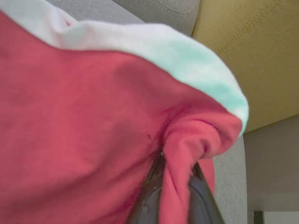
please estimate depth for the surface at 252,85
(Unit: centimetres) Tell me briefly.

Seen from the camera, the surface at 252,85 lies at a depth of 38 cm.

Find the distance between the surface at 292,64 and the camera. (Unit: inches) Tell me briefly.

The estimated depth of the surface at 292,64 from the camera is 13 in.

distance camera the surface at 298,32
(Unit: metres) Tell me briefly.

Seen from the camera, the surface at 298,32 lies at a depth of 0.28 m.

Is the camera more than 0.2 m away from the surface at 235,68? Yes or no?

yes

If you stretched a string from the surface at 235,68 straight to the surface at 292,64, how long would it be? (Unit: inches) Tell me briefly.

The real-world distance between the surface at 235,68 and the surface at 292,64 is approximately 4 in.

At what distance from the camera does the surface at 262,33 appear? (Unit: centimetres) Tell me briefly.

Relative to the camera, the surface at 262,33 sits at a depth of 31 cm.

